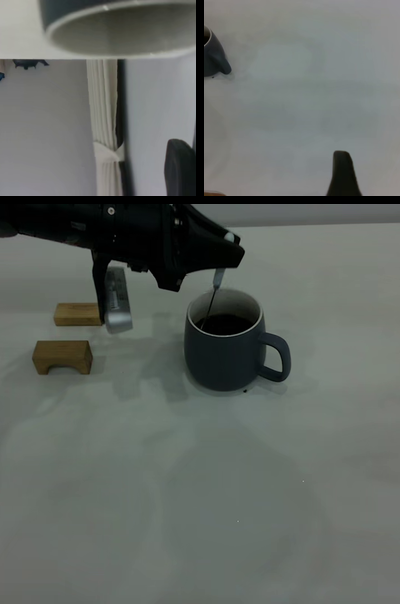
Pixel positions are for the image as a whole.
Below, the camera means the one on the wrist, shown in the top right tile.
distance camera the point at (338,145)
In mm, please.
About 492 mm from the camera.
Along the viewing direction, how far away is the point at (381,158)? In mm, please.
Approximately 479 mm.
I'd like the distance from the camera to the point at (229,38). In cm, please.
Approximately 63.7 cm.
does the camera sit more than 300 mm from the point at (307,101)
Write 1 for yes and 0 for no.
1
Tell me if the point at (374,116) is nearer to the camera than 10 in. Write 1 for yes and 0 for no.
0
